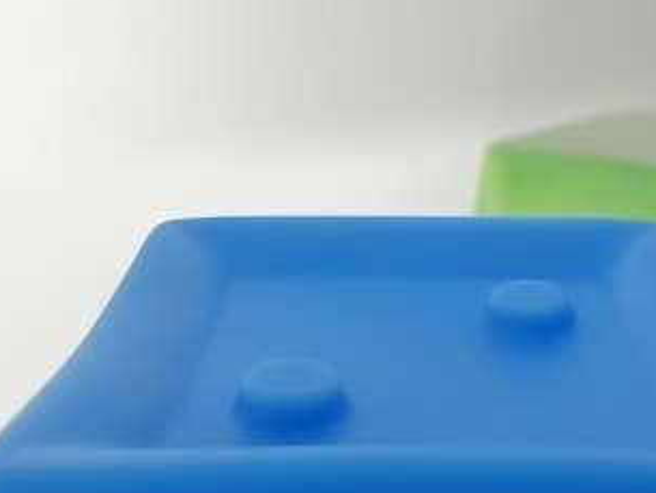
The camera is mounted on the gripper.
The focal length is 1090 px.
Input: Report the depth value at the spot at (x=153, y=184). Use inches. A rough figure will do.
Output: 10 in from the camera.
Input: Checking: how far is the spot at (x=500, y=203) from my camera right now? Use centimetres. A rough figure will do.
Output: 22 cm from the camera.
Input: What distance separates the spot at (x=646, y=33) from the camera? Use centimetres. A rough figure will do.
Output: The camera is 24 cm from the spot at (x=646, y=33).
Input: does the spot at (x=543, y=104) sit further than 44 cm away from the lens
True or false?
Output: false
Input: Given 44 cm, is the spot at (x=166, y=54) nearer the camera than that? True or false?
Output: true
